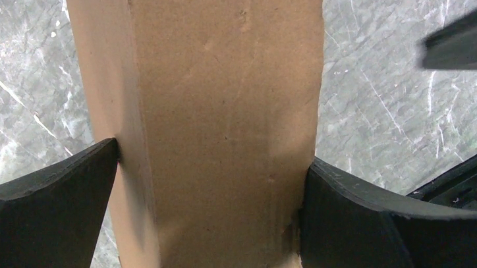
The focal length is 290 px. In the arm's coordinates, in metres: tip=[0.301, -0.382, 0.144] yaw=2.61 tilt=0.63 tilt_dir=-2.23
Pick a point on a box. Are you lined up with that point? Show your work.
Box: pixel (197, 22)
Spot straight below the gripper: (198, 145)
Gap right in the picture ~ -0.004 m
Gap up in the picture ~ 0.059 m
Picture right, in the arm's axes = (cos(yaw), sin(yaw)) = (cos(2.61), sin(2.61)) = (-0.862, 0.507)
Picture up, in the arm's axes = (-sin(yaw), cos(yaw)) = (-0.507, -0.862)
Move = gap right * picture right + gap up * picture up = -0.004 * (-0.862, 0.507) + 0.059 * (-0.507, -0.862) = (-0.026, -0.053) m
Goal = tip + move = (0.301, -0.382) + (-0.026, -0.053) = (0.275, -0.435) m
Length of the move = sqrt((-0.026)**2 + (-0.053)**2) = 0.059 m
Lined up (within 0.02 m)? 0.059 >= 0.02, so no
